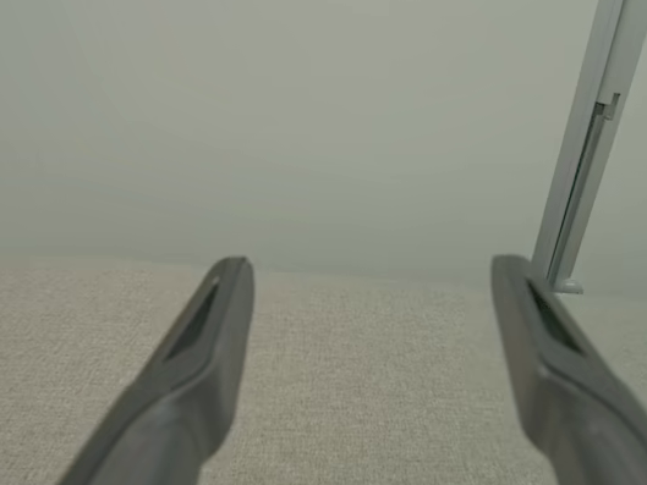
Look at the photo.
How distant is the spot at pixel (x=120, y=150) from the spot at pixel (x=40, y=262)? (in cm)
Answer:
25.3 cm
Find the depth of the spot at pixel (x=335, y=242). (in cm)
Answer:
77.7 cm
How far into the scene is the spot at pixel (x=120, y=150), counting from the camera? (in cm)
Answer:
72.4 cm
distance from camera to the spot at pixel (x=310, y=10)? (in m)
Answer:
0.653 m
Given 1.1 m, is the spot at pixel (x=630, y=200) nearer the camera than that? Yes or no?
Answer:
yes
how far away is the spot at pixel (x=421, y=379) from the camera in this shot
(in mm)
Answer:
367 mm
